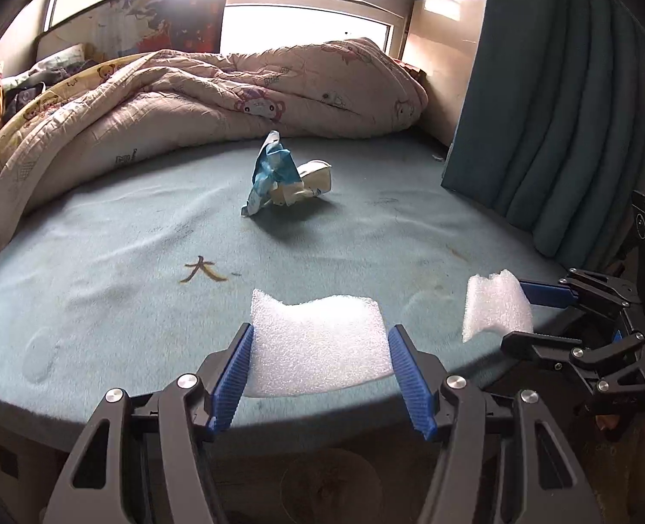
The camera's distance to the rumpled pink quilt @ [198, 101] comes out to 422 millimeters.
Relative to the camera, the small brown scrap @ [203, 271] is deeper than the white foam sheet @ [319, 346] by 106 millimeters.
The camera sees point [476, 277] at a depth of 145 millimeters.
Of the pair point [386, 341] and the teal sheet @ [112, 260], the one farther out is the teal sheet @ [112, 260].
